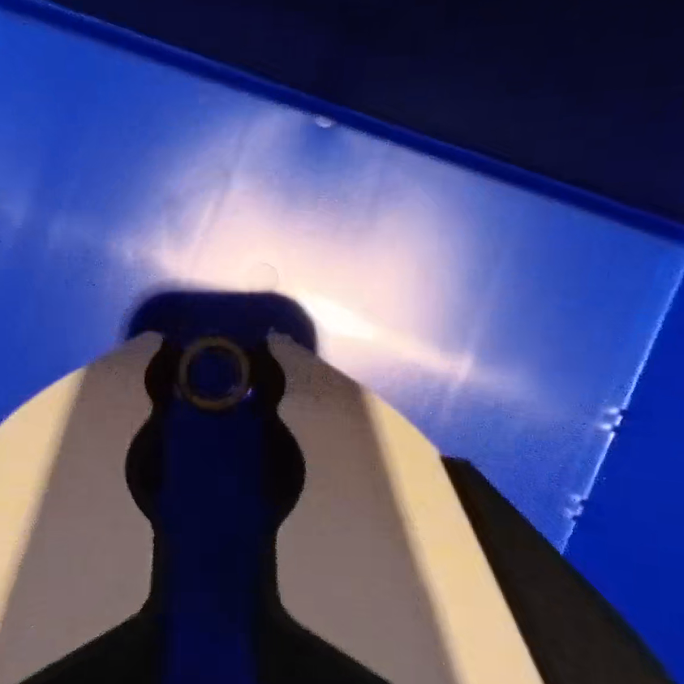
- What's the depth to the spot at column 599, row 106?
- roughly 4.9 in
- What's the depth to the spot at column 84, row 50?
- roughly 5.9 in
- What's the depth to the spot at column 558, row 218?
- roughly 6.5 in
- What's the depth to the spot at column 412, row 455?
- roughly 3.7 in
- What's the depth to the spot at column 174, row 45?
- roughly 6.0 in
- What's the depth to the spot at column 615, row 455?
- roughly 6.4 in
